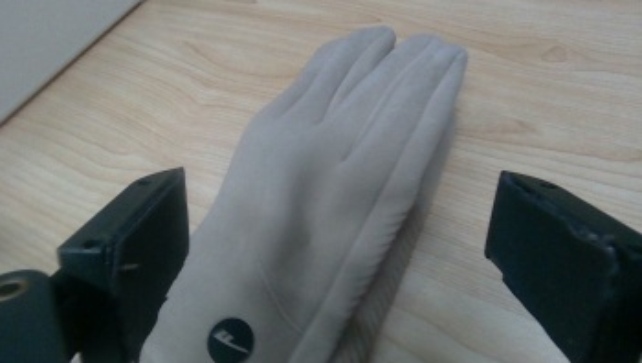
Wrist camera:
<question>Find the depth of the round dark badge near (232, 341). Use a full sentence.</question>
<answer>The scene depth at the round dark badge near (232, 341) is 14.0cm.</answer>
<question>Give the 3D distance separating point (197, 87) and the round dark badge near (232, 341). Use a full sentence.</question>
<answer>distance from point (197, 87) to the round dark badge near (232, 341) is roughly 16.7cm</answer>
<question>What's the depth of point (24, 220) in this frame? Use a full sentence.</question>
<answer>By my estimate, point (24, 220) is 20.5cm from the camera.</answer>
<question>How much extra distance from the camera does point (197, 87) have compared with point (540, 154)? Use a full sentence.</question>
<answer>From the viewpoint, point (197, 87) is farther than point (540, 154) by approximately 5.6cm.</answer>
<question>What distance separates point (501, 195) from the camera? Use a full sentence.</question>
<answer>The distance from the camera to point (501, 195) is 9.4cm.</answer>
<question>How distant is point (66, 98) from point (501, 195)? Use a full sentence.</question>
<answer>The straight-line distance between point (501, 195) and point (66, 98) is 27.6cm.</answer>
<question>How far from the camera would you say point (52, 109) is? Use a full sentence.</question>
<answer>Measured from the camera, point (52, 109) is 25.4cm away.</answer>
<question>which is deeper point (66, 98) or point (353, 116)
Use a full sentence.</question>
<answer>Between point (66, 98) and point (353, 116), the one lying at greater depth is point (66, 98).</answer>
